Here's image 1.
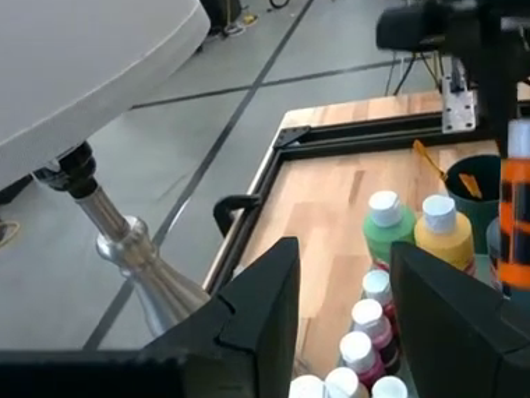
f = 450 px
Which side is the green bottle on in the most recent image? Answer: right
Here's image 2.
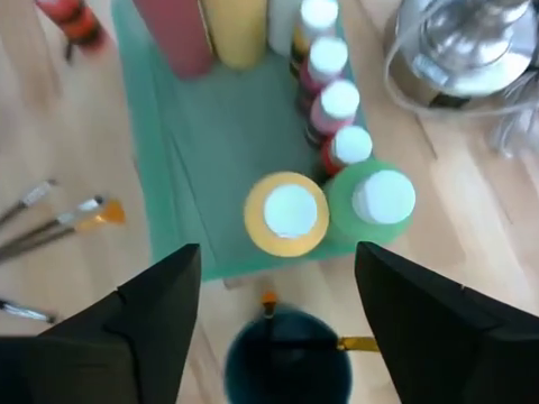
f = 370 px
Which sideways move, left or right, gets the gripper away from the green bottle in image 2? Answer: left
